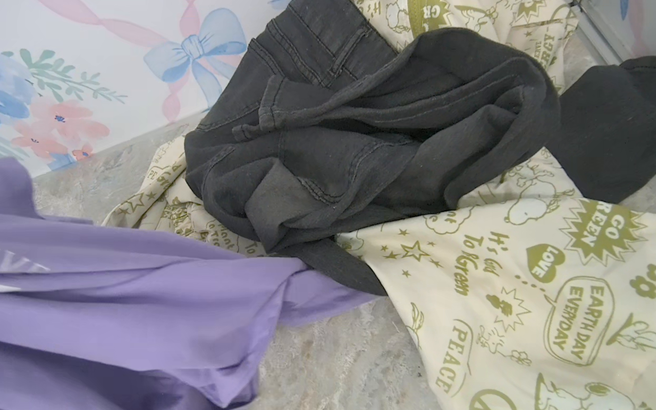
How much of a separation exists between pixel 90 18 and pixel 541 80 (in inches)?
19.56

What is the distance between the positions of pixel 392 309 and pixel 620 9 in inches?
17.59

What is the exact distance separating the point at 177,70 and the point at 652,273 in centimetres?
56.6

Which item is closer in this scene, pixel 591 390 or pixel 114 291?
pixel 114 291

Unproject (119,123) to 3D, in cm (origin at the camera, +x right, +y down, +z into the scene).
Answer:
(-32.8, -11.8, 56.9)

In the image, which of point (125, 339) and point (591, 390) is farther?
point (591, 390)

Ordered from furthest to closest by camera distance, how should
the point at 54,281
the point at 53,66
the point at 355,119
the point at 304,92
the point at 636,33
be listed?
the point at 53,66
the point at 636,33
the point at 304,92
the point at 355,119
the point at 54,281

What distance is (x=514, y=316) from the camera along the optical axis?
28.2 centimetres

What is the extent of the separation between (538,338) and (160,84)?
55.1 centimetres

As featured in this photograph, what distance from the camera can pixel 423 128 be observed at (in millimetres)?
323

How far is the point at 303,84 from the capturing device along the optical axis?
38.6 cm

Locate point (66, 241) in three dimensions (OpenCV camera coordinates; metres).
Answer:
(-0.142, 0.019, 0.191)

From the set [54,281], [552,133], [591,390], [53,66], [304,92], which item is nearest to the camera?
[54,281]

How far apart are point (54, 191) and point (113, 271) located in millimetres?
485

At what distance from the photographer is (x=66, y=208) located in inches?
21.12

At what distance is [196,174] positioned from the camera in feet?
1.26

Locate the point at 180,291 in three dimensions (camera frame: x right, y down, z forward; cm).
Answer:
(-9.0, 5.0, 21.3)

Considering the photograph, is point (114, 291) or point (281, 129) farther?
point (281, 129)

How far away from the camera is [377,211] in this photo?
0.996 feet

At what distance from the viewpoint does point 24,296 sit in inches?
7.07

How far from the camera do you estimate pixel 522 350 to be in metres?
0.27

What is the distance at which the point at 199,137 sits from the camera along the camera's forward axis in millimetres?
409

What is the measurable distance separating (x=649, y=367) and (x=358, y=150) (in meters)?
0.25
